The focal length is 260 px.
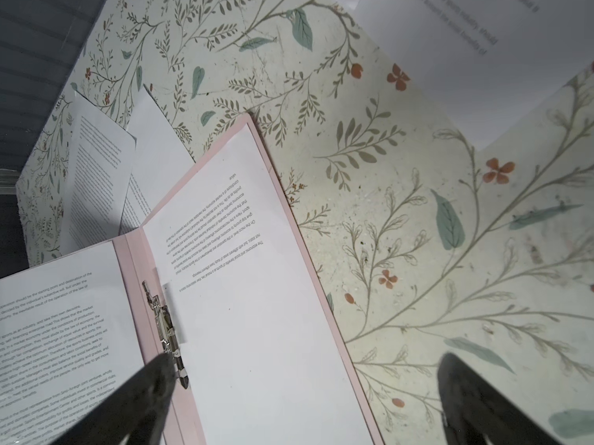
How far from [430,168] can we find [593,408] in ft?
0.447

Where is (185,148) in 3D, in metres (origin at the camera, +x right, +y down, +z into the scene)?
(-0.121, -0.076, 0.295)

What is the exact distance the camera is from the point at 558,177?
125 millimetres

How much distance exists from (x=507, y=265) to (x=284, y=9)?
231mm

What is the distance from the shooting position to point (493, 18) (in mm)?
135

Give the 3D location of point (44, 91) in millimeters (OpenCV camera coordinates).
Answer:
(-493, -242, 536)

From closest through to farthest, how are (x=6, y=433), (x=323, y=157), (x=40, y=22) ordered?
(x=323, y=157), (x=6, y=433), (x=40, y=22)

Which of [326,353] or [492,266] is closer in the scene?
[492,266]

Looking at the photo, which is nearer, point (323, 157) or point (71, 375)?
point (323, 157)

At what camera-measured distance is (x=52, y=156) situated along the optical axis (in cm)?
53.5

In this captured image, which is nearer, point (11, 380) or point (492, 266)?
point (492, 266)

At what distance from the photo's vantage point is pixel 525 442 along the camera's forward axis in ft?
0.193

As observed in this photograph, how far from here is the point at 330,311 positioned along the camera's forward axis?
0.672ft

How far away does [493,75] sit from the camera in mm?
137

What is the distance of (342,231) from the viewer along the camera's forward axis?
19.4cm

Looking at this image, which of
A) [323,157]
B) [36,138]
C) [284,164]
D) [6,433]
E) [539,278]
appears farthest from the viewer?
[36,138]

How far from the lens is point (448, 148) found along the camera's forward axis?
0.496 feet

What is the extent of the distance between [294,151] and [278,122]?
29 mm

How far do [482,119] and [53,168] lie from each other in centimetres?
69.9

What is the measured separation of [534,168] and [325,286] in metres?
0.145

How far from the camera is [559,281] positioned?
5.02 inches

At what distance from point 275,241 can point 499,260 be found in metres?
0.159

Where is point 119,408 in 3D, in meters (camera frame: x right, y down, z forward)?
(-0.045, 0.044, 0.070)
